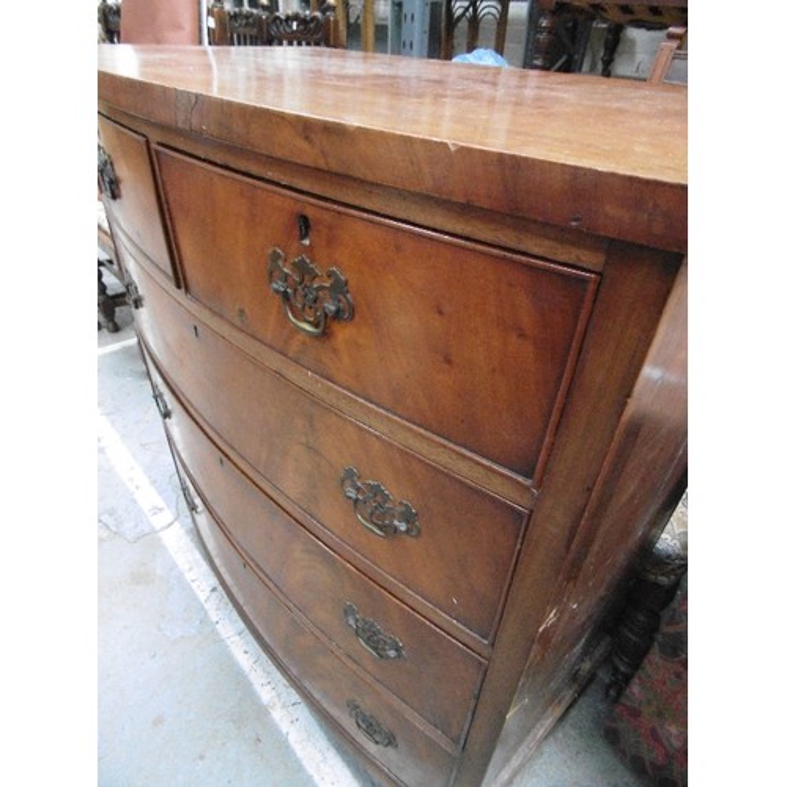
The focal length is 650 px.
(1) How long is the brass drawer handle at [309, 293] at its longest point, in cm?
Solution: I'd put the brass drawer handle at [309, 293] at 9.5 cm.
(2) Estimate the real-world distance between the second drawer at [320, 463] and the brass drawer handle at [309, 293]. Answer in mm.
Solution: Around 217 mm.
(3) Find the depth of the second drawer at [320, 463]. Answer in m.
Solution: About 0.736 m.
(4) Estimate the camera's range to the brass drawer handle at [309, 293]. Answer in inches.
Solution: I'd estimate 23.8 in.
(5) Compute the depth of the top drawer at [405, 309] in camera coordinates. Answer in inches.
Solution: The camera is 21.2 in from the top drawer at [405, 309].
